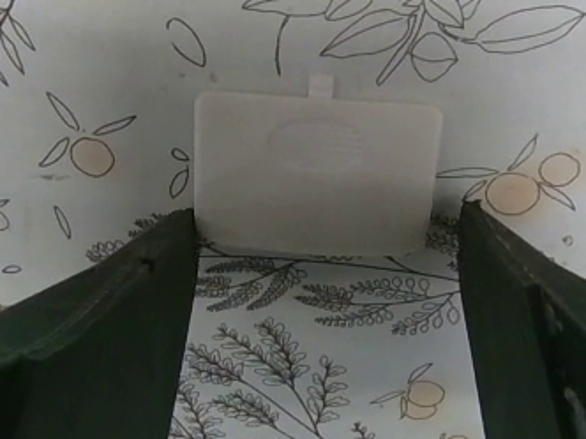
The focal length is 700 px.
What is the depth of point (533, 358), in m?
0.088
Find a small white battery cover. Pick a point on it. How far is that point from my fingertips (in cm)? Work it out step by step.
Where the fingertips would meet: at (327, 225), depth ≈ 14.9 cm
Small white battery cover: at (316, 173), depth ≈ 14.2 cm
Forward = object depth − fingertip depth = 14.2 − 14.9 = -0.7 cm
Right of the fingertips ≈ -0.2 cm
Down from the fingertips ≈ -1.1 cm
Straight-line distance = √(forward² + right² + down²) = √((-0.7)² + (-0.2)² + (-1.1)²) = 1.3 cm
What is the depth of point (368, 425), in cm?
17.9
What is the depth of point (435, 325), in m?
0.164
